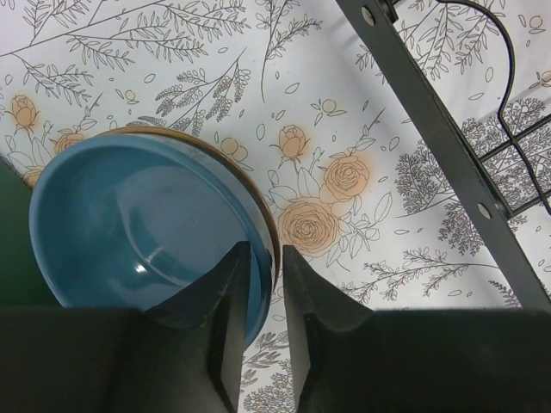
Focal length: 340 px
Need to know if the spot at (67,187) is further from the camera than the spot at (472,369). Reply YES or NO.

YES.

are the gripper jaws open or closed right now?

They're nearly closed, with the bowl's rim between the fingertips.

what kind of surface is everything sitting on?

A white surface printed with leafy sprigs and orange roses.

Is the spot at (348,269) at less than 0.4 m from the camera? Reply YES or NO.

YES.

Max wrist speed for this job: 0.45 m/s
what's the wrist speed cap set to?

0.45 m/s

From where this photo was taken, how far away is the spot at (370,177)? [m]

0.204 m.

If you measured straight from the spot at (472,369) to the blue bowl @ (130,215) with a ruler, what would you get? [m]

0.156 m.

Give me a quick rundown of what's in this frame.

A dark two-fingered gripper is at the rim of a tilted blue bowl with a brown-edged round item behind it, on a floral-print surface with a dark metal bar and a black cable at the right.

